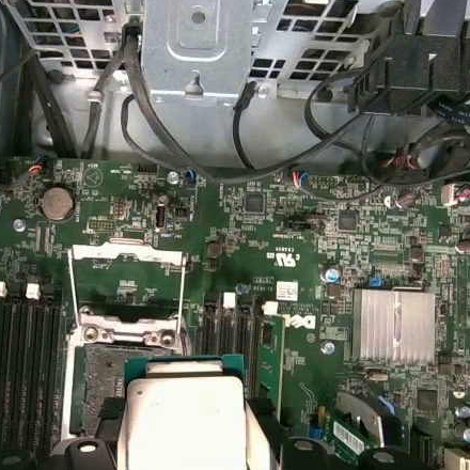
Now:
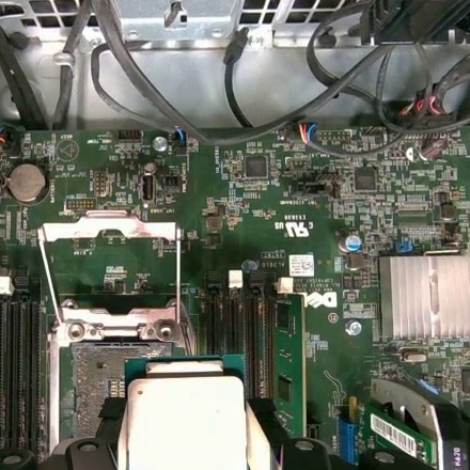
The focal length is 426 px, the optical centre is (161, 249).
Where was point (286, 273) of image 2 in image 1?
[273, 297]
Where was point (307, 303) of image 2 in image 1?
[289, 324]
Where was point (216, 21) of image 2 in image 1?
[226, 97]
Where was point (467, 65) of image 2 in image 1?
[439, 131]
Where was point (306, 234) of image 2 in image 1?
[293, 264]
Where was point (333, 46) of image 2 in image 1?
[330, 100]
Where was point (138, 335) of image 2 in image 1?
[143, 341]
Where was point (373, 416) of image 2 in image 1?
[336, 423]
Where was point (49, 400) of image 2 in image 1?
[64, 390]
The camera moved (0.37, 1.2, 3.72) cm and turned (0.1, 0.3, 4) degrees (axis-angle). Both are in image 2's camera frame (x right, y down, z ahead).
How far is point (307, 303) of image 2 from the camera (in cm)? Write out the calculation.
In image 1: (289, 324)
Lens distortion: small
With the camera's turn undone = (289, 324) rotated by (-0.1, -0.3, -4) degrees = (292, 316)
Disparity in x = 292 - 307 = -15 px
Pixels from centre = 292 - 161 = 131 px
Depth = (focal length * move right - pixels from centre * move ahead) / disparity = (426 * 0.37 - 131 * 3.72) / (-15) = (157.62 - 487.32) / (-15) = -329.7 / (-15) = 22.0 cm
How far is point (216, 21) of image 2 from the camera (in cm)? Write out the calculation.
In image 1: (226, 97)
Lens distortion: small
With the camera's turn undone = (226, 97) rotated by (-0.1, -0.3, -4) degrees = (213, 94)
Disparity in y = 94 - 21 = 73 px
Pixels from centre = 94 - 249 = -155 px
Depth = (focal length * move down - pixels from centre * move ahead) / disparity = (426 * 1.2 - (-155) * 3.72) / 73 = (511.2 - (-576.6)) / 73 = 1087.8 / 73 = 14.9 cm
